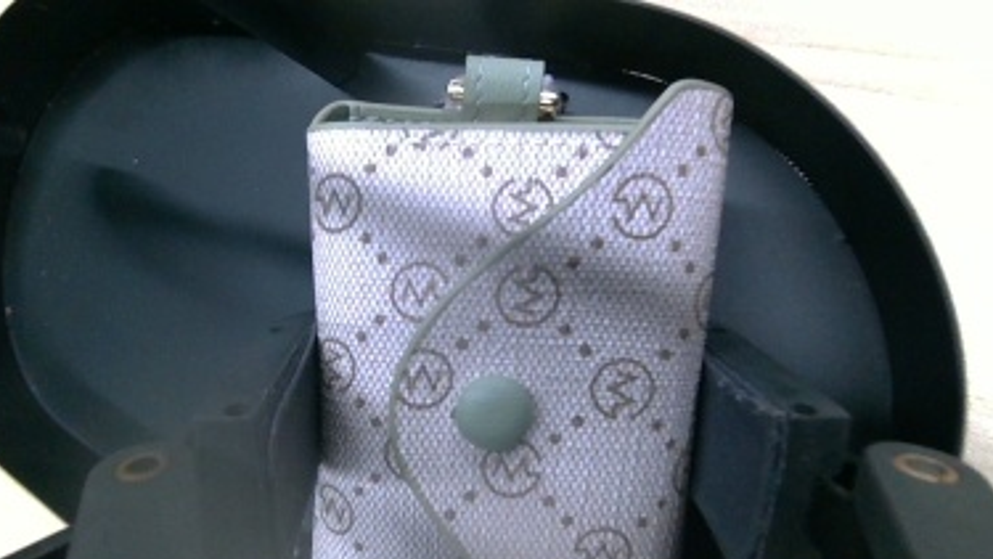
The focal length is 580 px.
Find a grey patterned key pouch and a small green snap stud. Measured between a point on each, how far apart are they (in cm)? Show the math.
Grey patterned key pouch: pixel (515, 231), depth ~ 7.4 cm
Small green snap stud: pixel (491, 414), depth ~ 7.7 cm
Offset across the image ~ 2.4 cm
Depth offset = 7.7 - 7.4 = 0.3 cm
Straight-line distance = sqrt(offset across the image**2 + depth offset**2) = sqrt(2.4**2 + 0.3**2) = 2.4 cm
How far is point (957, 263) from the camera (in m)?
0.100
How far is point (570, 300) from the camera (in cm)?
7.4
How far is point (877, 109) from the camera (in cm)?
10.6
